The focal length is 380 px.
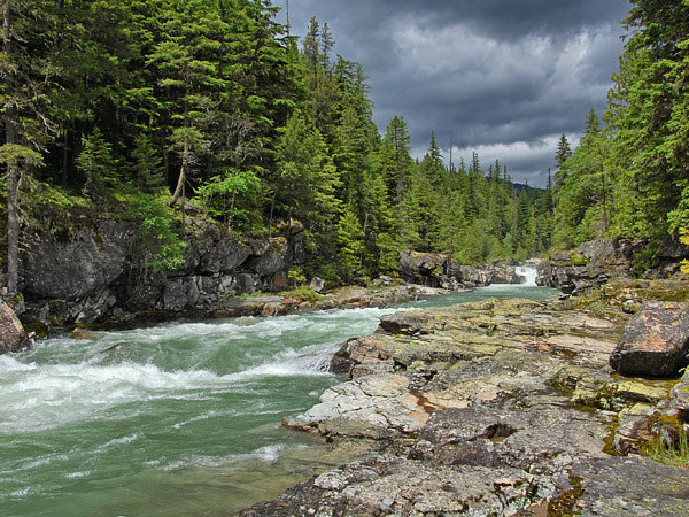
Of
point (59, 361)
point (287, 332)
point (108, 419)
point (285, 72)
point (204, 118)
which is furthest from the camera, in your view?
point (285, 72)

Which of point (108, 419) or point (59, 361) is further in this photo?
point (59, 361)

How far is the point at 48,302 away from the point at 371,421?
643 inches

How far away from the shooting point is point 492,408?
23.0ft

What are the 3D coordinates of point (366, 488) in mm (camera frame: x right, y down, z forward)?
(254, 2658, 4417)

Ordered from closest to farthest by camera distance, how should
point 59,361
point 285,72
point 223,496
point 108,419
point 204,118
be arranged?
point 223,496 → point 108,419 → point 59,361 → point 204,118 → point 285,72

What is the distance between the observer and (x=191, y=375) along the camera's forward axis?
38.9ft

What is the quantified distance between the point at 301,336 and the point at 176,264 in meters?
8.34

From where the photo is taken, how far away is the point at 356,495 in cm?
431

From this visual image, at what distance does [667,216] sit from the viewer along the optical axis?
17.7 m

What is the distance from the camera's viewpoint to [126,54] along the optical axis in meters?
20.8

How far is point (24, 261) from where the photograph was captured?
15637mm

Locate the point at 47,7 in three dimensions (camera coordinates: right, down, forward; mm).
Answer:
(-12617, -10662, 15816)

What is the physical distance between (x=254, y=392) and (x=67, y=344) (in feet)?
30.7

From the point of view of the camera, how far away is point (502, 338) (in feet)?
40.2

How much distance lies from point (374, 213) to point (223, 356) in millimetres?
32645

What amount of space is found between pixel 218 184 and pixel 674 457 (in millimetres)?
23584

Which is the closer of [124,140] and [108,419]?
[108,419]

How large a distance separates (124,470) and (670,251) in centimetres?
2547

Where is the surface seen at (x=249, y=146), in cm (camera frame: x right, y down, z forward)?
(-663, -782, 2643)

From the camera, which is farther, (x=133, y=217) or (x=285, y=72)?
(x=285, y=72)

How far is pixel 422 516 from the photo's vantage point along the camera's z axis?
394cm

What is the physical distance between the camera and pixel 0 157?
1370 centimetres
